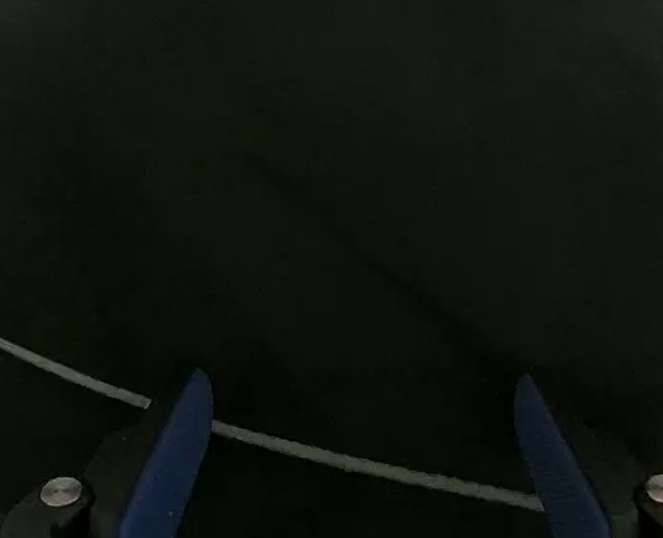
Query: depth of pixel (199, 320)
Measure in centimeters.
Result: Estimated at 14.2 centimeters.
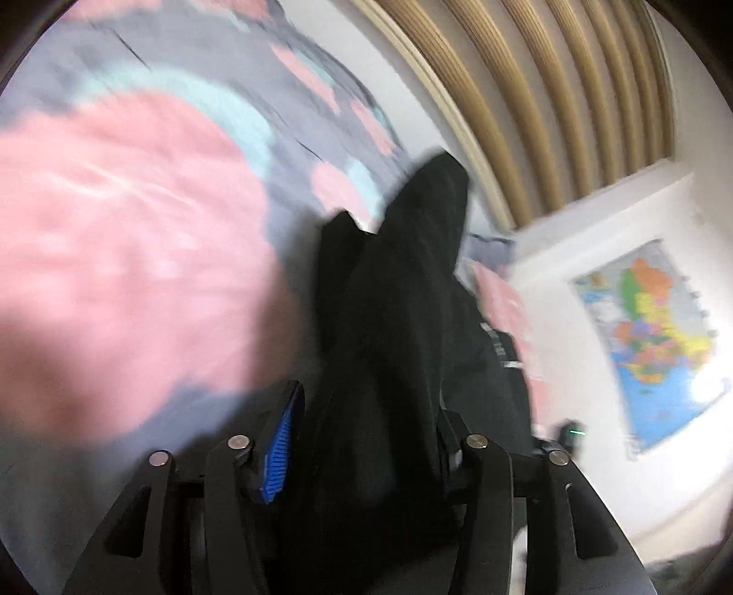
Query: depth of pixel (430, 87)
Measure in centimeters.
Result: Estimated at 69.1 centimeters.
